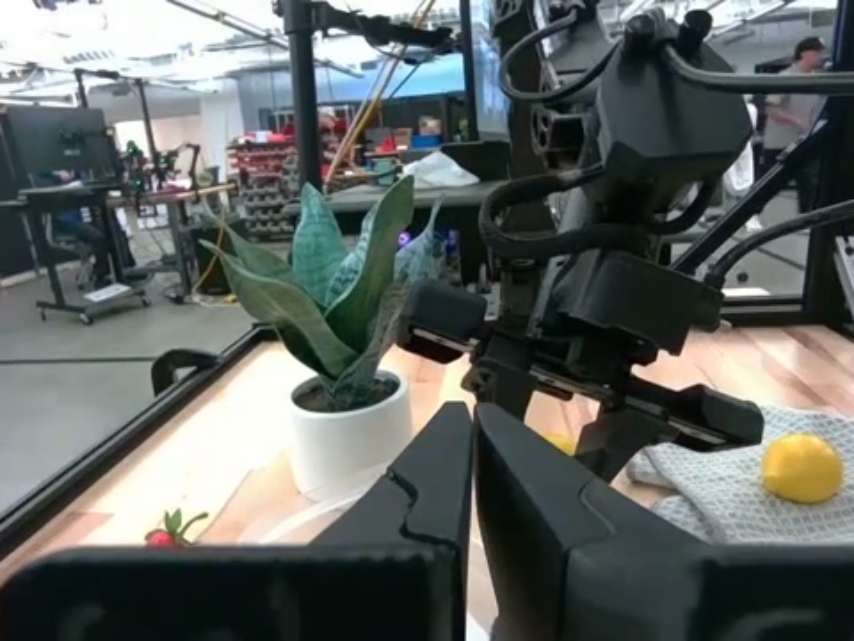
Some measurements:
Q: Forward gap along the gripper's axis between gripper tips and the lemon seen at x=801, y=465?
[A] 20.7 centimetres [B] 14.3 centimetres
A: A
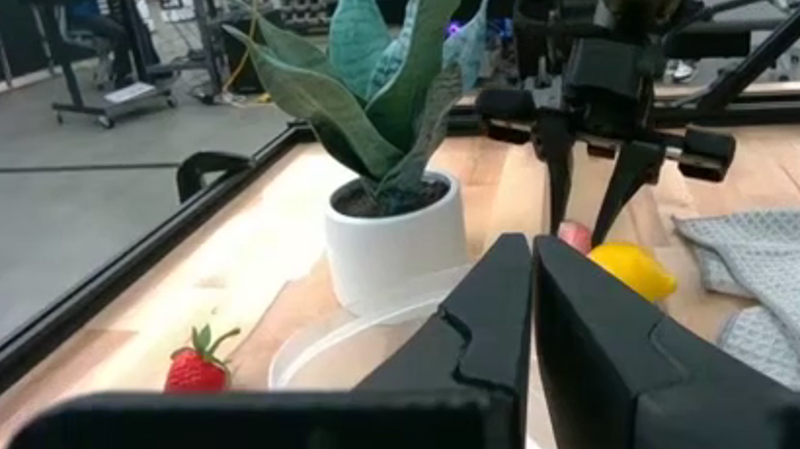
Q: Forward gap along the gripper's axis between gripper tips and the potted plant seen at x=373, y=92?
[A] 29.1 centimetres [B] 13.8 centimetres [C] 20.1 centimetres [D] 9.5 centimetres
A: A
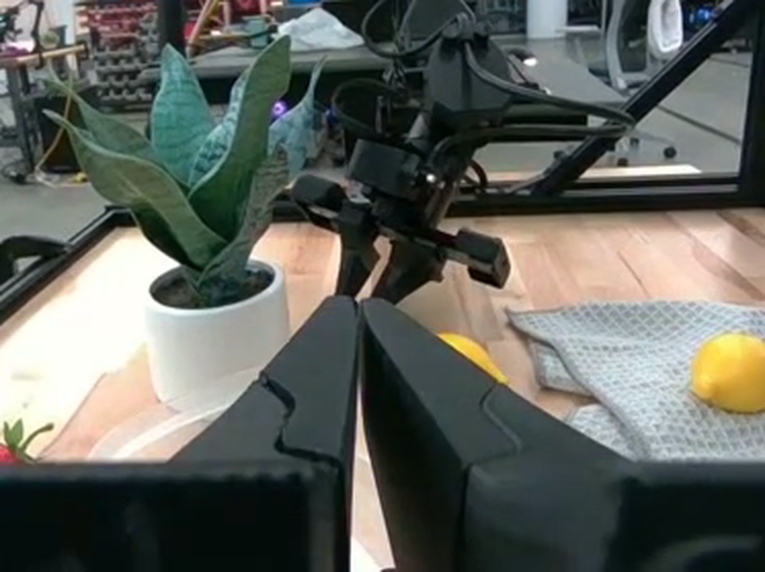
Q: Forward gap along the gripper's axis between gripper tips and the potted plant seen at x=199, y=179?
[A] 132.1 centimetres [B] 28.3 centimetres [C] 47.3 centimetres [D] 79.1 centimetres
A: B
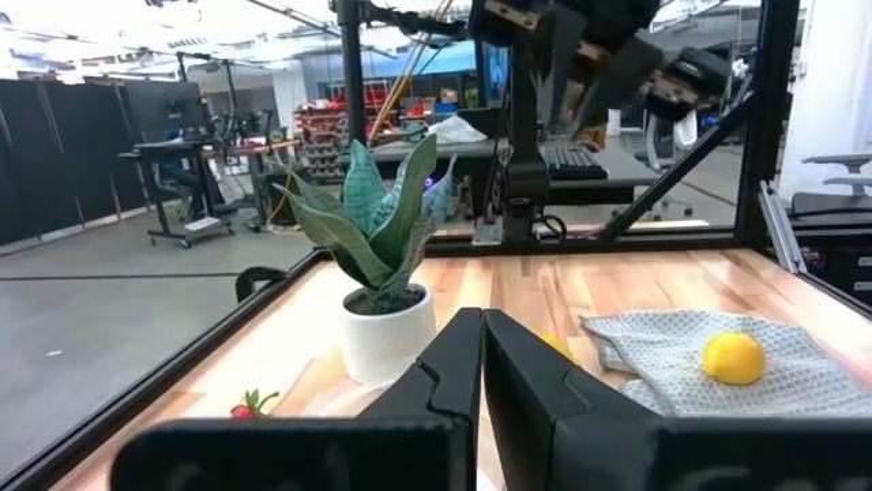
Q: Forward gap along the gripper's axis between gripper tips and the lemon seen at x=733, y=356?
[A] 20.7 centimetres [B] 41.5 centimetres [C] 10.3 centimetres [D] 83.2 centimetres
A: A
